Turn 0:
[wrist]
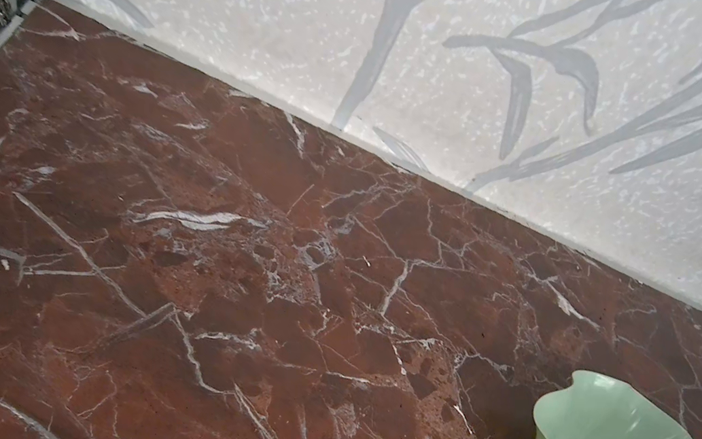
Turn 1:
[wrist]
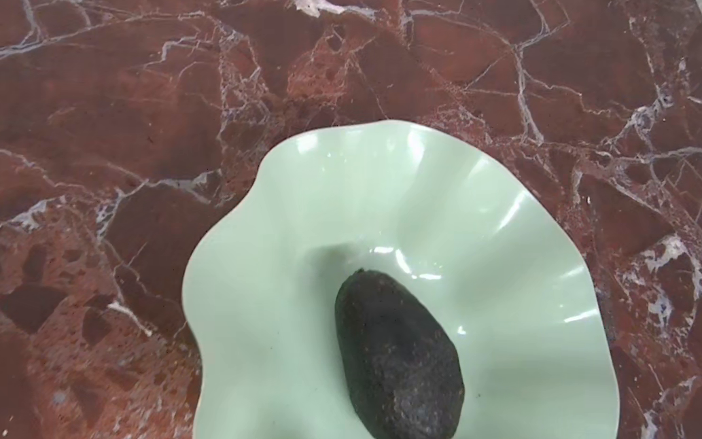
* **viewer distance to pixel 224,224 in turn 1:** 19.9 cm
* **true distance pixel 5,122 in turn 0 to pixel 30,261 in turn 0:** 13.1 cm
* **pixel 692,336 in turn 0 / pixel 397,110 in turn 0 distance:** 51.7 cm
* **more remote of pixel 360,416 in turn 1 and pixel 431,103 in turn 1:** pixel 431,103 in turn 1
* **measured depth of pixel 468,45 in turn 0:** 54.6 cm
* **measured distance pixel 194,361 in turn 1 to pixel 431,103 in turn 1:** 24.5 cm
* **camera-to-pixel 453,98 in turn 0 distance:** 58.7 cm
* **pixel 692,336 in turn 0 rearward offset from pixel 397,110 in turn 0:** 11.3 cm
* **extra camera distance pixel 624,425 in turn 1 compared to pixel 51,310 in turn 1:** 12.7 cm
